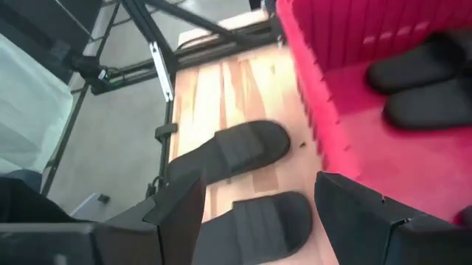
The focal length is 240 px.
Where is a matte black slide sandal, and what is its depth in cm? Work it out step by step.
Location: (248, 146)
Endpoints: (166, 173), (287, 134)
Span in pixels = sqrt((287 - 166)**2 + (173 - 134)**2) = 127 px
True span ~ 25.4 cm
Distance from the camera = focal length * true span / span in pixels = 240 * 25.4 / 127 = 48.0 cm
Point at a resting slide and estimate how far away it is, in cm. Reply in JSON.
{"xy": [438, 59], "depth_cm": 44.8}
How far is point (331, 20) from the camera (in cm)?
42.6
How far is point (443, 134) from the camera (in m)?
0.402
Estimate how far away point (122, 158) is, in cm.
173.0
